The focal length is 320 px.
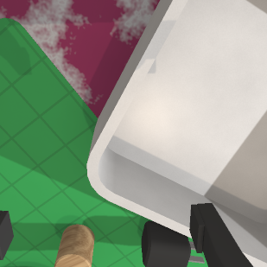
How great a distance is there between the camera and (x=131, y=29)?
22.7cm

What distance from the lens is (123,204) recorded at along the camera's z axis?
0.197m

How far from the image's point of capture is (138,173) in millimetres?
241

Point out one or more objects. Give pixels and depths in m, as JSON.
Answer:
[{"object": "cylinder", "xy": [75, 254], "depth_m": 0.241}, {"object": "charger", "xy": [166, 248], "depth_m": 0.247}, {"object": "bin", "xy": [262, 109], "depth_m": 0.246}]

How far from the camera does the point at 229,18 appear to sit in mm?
224

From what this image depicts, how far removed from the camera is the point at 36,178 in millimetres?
262

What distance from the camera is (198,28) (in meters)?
0.225

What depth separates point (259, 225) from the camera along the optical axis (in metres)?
0.277

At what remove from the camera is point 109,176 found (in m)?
0.210
